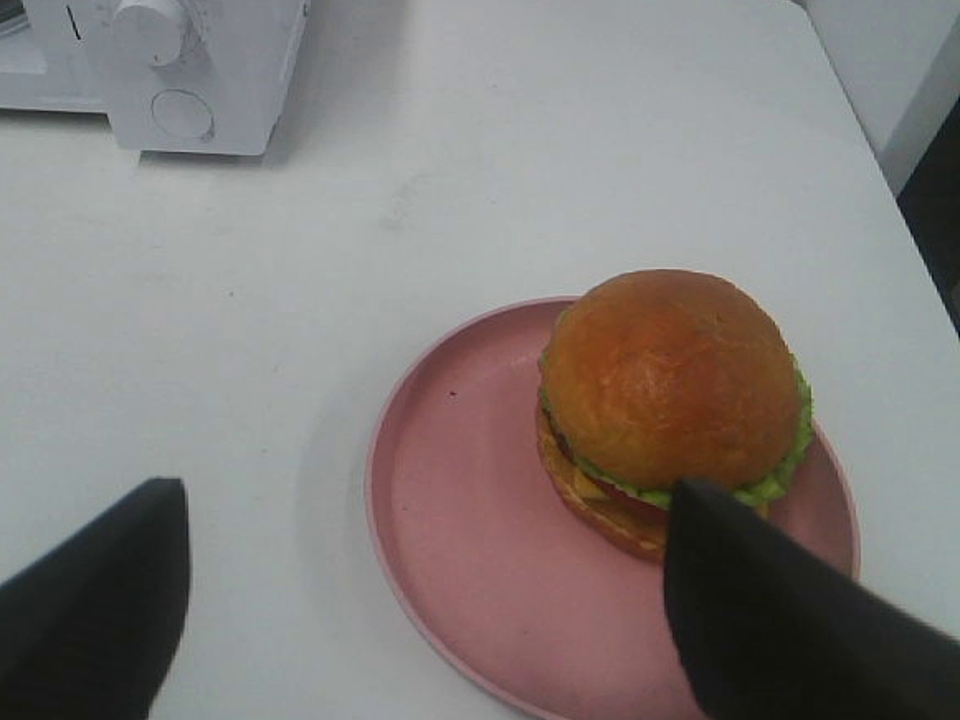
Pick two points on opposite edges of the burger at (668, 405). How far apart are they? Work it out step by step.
Real size ≈ 11.2 cm
Opposite edges: (543, 460), (791, 353)
Apparent size = sqrt((791 - 543)^2 + (460 - 353)^2) = 270 px
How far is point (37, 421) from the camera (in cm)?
40.7
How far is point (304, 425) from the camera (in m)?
0.406
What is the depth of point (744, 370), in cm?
29.5
